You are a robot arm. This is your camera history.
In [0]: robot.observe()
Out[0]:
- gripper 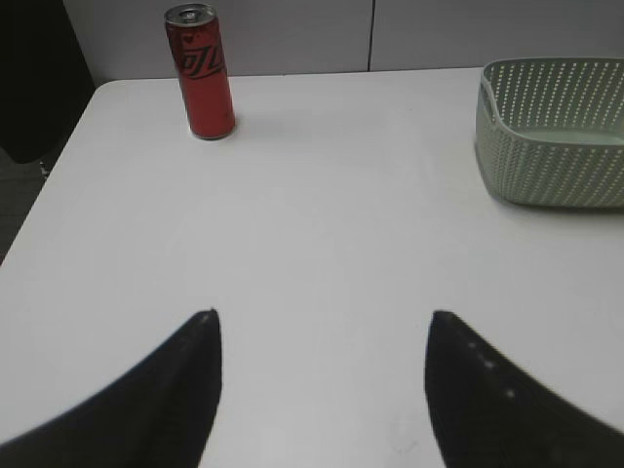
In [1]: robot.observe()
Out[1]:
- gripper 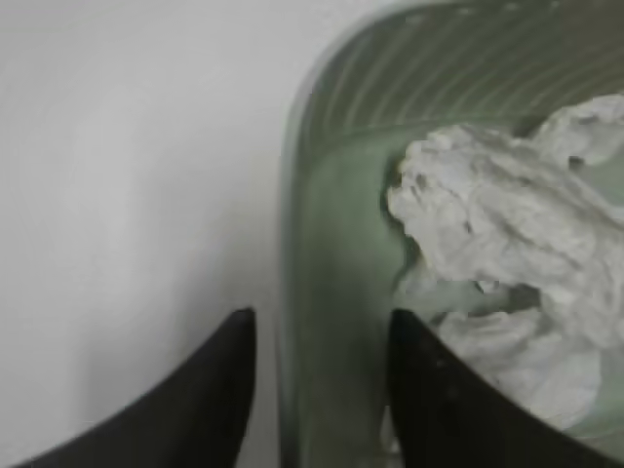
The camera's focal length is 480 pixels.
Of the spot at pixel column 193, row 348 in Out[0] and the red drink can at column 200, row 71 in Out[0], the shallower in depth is the spot at pixel column 193, row 348 in Out[0].
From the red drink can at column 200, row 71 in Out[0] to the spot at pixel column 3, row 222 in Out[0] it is 1313 millimetres.
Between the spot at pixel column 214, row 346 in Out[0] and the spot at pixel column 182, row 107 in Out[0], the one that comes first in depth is the spot at pixel column 214, row 346 in Out[0].
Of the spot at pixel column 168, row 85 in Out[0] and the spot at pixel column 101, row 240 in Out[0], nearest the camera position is the spot at pixel column 101, row 240 in Out[0].
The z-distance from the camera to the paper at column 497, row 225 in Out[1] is 152 millimetres.
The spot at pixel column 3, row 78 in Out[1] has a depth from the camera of 147 millimetres.
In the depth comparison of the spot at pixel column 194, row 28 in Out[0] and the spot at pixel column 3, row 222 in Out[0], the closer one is the spot at pixel column 194, row 28 in Out[0].
